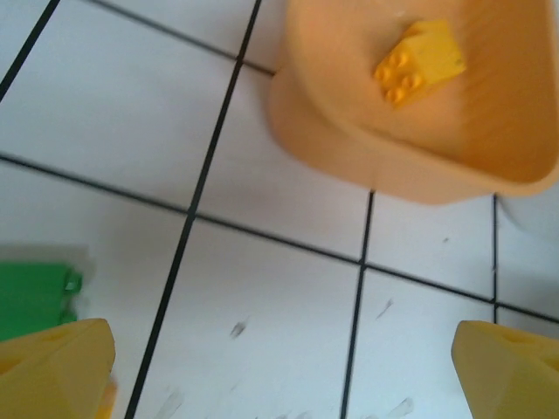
the 3d offset from hand to the yellow brick seen at <419, 61> in hand frame
Use cm. Answer in JSON. Count right and up and forward as positive. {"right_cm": 8.3, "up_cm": 6.1, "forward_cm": 15.7}
For alignment with the green brick seen at <35, 301>, is a left correction of the hand required? Answer in JSON. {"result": true}
